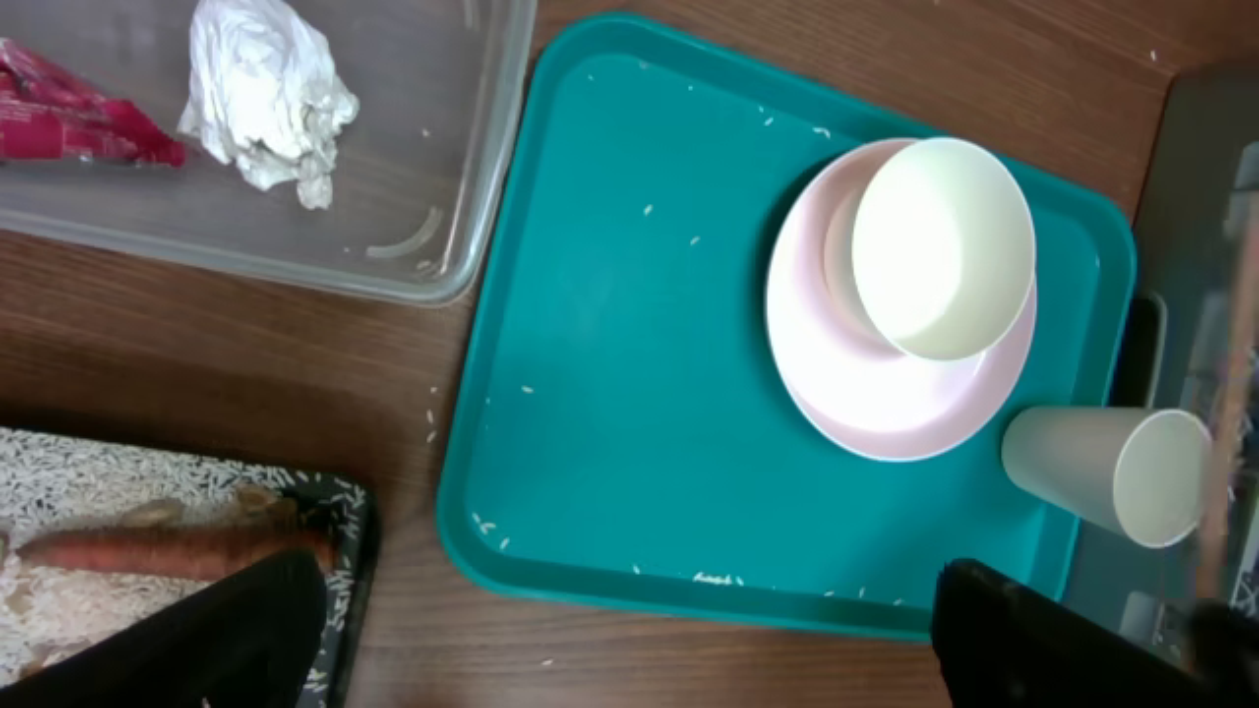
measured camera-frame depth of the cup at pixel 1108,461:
34.0 centimeters.
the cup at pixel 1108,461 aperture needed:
6.8 centimeters.
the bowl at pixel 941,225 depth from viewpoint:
38.5 centimeters.
